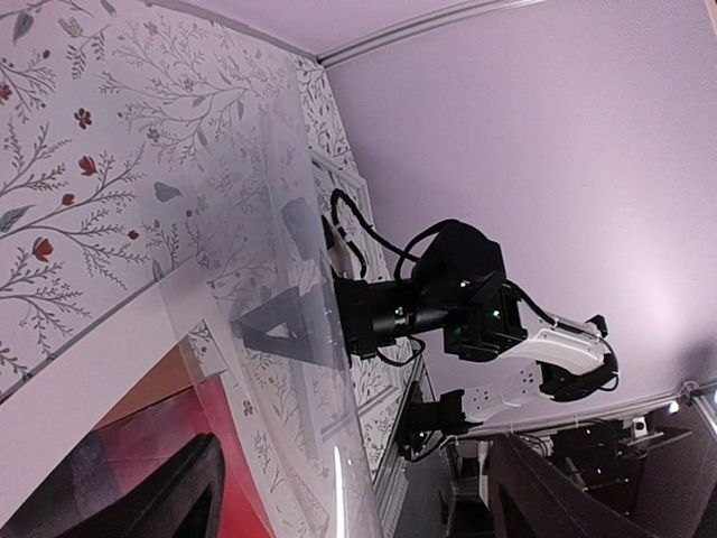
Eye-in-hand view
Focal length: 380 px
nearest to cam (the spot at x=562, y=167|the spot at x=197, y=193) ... spot at x=197, y=193
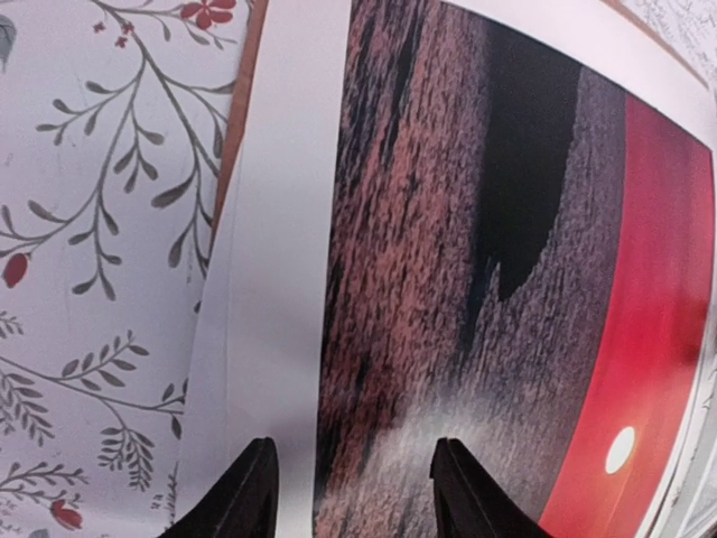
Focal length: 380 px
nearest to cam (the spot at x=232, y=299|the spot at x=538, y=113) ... spot at x=232, y=299
